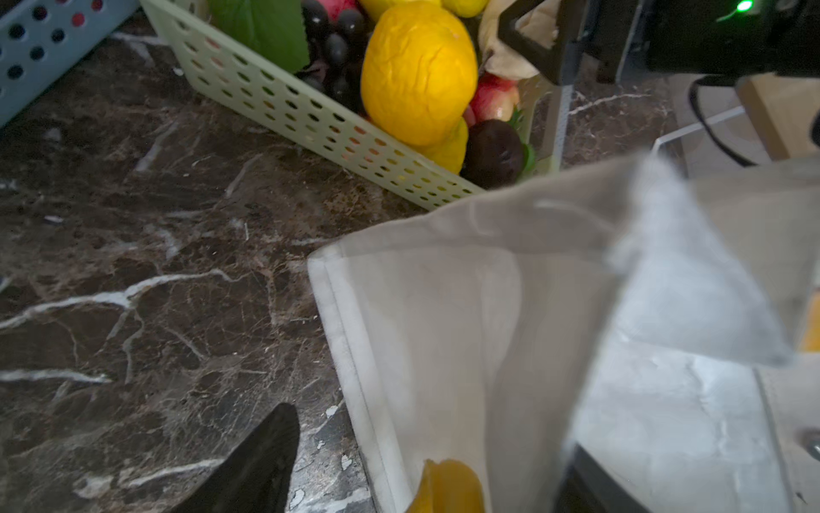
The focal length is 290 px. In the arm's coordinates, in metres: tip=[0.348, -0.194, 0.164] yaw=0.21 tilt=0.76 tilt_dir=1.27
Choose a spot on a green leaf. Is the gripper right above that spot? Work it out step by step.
Green leaf: pixel (263, 24)
Where the gripper would land: (323, 357)
Offset right in the image: about -0.055 m
Offset up in the image: about 0.183 m
Image right, in the arm's axes = (cos(yaw), sin(yaw)) = (cos(0.21), sin(0.21)) = (0.978, 0.208)
Image up, in the arm's axes = (-sin(yaw), cos(yaw)) = (-0.208, 0.978)
Move = offset right * image right + offset up * image up = -0.055 * (0.978, 0.208) + 0.183 * (-0.208, 0.978) = (-0.092, 0.168) m
Goal = tip + move = (0.348, -0.194) + (-0.092, 0.168) = (0.256, -0.026) m
Length of the move = sqrt((-0.092)^2 + 0.168^2) = 0.192 m
Lined up (within 0.02 m)? 0.192 >= 0.02, so no
